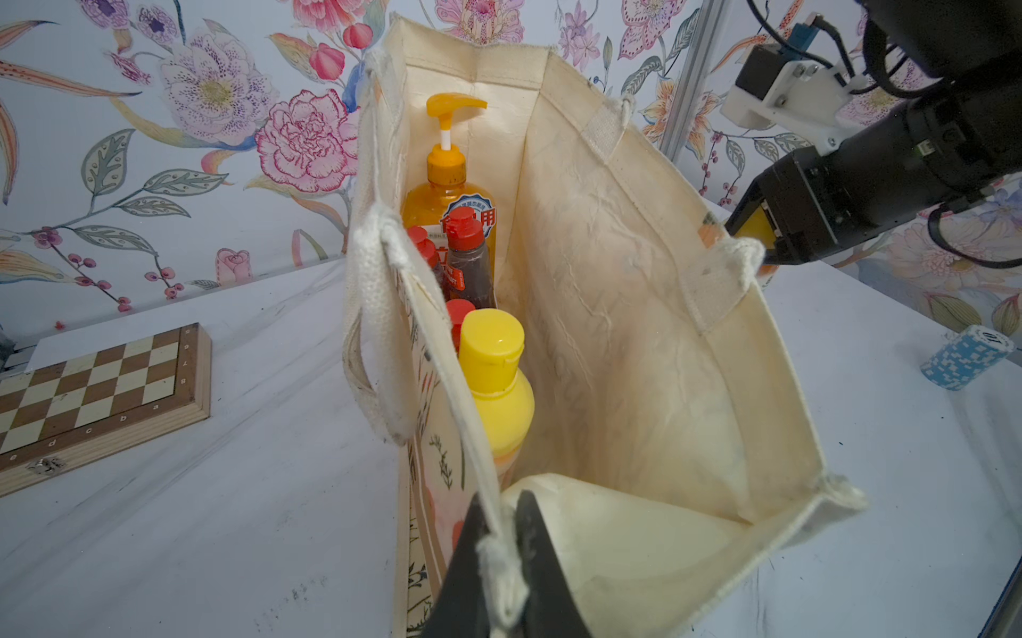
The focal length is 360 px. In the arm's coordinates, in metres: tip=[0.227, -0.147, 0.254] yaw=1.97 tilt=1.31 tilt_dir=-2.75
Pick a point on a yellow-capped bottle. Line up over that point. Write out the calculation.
Yellow-capped bottle: pixel (491, 328)
Going straight down, the gripper lands at: (506, 512)
Error right in the picture ≈ -0.005 m
Error up in the picture ≈ 0.070 m
Picture right, in the arm's axes = (cos(yaw), sin(yaw)) = (cos(1.97), sin(1.97)) = (-0.389, 0.921)
Picture up, in the arm's axes = (-sin(yaw), cos(yaw)) = (-0.921, -0.389)
Move = error right × picture right + error up × picture up = -0.005 × (-0.389, 0.921) + 0.070 × (-0.921, -0.389) = (-0.063, -0.032) m
Target = tip + move = (0.227, -0.147) + (-0.063, -0.032) = (0.164, -0.179) m
Length of the move = √((-0.063)² + (-0.032)²) = 0.071 m
Lined up to begin with (within 0.02 m)? 0.071 ≥ 0.02, so no
